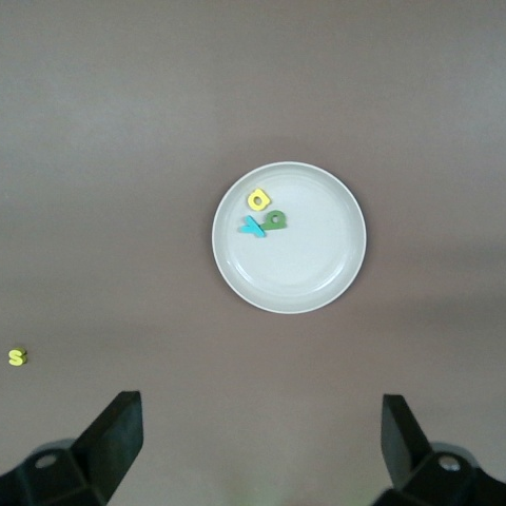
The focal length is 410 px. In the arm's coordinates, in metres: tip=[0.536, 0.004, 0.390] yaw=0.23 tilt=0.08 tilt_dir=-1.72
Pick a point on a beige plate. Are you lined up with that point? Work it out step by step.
Beige plate: at (302, 268)
Spot straight below the gripper: (290, 244)
Gap right in the picture ≈ 0.016 m
Gap up in the picture ≈ -0.033 m
Picture right, in the arm's axes = (cos(yaw), sin(yaw)) = (cos(0.23), sin(0.23)) = (0.974, 0.228)
Picture up, in the arm's axes = (-sin(yaw), cos(yaw)) = (-0.228, 0.974)
Move = gap right × picture right + gap up × picture up = 0.016 × (0.974, 0.228) + (-0.033) × (-0.228, 0.974) = (0.023, -0.028) m
Target = tip + move = (0.536, 0.004) + (0.023, -0.028) = (0.559, -0.024) m
Length of the move = √(0.023² + (-0.028)²) = 0.036 m
Lined up (within 0.02 m)? 0.036 ≥ 0.02, so no
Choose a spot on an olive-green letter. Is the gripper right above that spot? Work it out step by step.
Olive-green letter: at (275, 219)
Spot straight below the gripper: (290, 244)
Gap right in the picture ≈ -0.019 m
Gap up in the picture ≈ 0.033 m
Picture right, in the arm's axes = (cos(yaw), sin(yaw)) = (cos(0.23), sin(0.23)) = (0.974, 0.228)
Picture up, in the arm's axes = (-sin(yaw), cos(yaw)) = (-0.228, 0.974)
Move = gap right × picture right + gap up × picture up = -0.019 × (0.974, 0.228) + 0.033 × (-0.228, 0.974) = (-0.026, 0.028) m
Target = tip + move = (0.536, 0.004) + (-0.026, 0.028) = (0.510, 0.032) m
Length of the move = √((-0.026)² + 0.028²) = 0.038 m
Lined up (within 0.02 m)? 0.038 ≥ 0.02, so no
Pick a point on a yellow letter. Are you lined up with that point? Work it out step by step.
Yellow letter: at (257, 198)
Spot straight below the gripper: (290, 244)
Gap right in the picture ≈ -0.041 m
Gap up in the picture ≈ 0.061 m
Picture right, in the arm's axes = (cos(yaw), sin(yaw)) = (cos(0.23), sin(0.23)) = (0.974, 0.228)
Picture up, in the arm's axes = (-sin(yaw), cos(yaw)) = (-0.228, 0.974)
Move = gap right × picture right + gap up × picture up = -0.041 × (0.974, 0.228) + 0.061 × (-0.228, 0.974) = (-0.054, 0.050) m
Target = tip + move = (0.536, 0.004) + (-0.054, 0.050) = (0.482, 0.054) m
Length of the move = √((-0.054)² + 0.050²) = 0.074 m
Lined up (within 0.02 m)? 0.074 ≥ 0.02, so no
